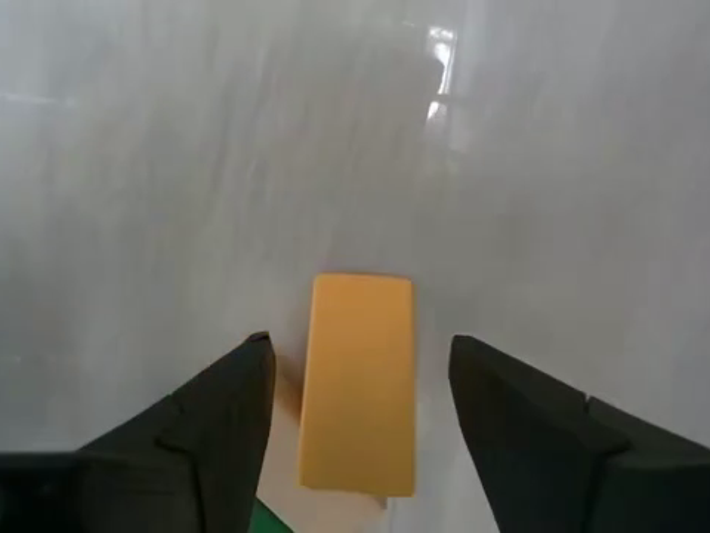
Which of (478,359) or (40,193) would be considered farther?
(40,193)

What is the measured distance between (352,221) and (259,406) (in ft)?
0.224

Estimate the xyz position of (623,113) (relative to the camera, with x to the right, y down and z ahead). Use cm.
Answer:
(7.1, -4.1, 13.2)

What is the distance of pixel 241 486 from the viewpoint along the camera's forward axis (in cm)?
7.6

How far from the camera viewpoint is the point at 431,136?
134 millimetres

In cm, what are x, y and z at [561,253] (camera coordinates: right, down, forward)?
(6.0, -0.4, 14.4)

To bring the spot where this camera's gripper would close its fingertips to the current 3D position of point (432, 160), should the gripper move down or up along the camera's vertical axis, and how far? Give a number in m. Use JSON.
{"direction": "up", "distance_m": 0.050}

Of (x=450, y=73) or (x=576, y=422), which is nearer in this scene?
(x=576, y=422)

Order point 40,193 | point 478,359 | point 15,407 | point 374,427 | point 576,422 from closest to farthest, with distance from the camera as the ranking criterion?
point 576,422
point 478,359
point 374,427
point 40,193
point 15,407

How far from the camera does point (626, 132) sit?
0.134 meters

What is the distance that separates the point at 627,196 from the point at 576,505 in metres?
0.102

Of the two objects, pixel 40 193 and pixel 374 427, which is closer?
pixel 374 427

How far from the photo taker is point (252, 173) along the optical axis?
13.6cm

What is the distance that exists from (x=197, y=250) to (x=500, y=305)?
3.69 inches

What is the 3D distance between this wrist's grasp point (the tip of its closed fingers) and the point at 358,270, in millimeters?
40

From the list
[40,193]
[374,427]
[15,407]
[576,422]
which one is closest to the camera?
[576,422]

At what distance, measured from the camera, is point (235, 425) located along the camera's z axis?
0.072 metres

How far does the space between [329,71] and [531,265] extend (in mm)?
80

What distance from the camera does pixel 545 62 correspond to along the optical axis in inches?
5.06

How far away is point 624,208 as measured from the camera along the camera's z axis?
0.460ft

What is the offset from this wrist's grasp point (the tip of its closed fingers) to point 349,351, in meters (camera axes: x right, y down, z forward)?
(-0.004, 0.002, 0.013)

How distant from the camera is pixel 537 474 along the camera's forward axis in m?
0.073

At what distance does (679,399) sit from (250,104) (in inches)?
6.34

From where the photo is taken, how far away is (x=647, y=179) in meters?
0.138

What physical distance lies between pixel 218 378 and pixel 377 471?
0.054 metres

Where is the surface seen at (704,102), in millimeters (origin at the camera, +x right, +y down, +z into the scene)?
(92, -43, 132)

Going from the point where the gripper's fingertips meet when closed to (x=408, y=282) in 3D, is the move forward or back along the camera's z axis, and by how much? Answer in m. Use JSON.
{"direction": "forward", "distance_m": 0.022}
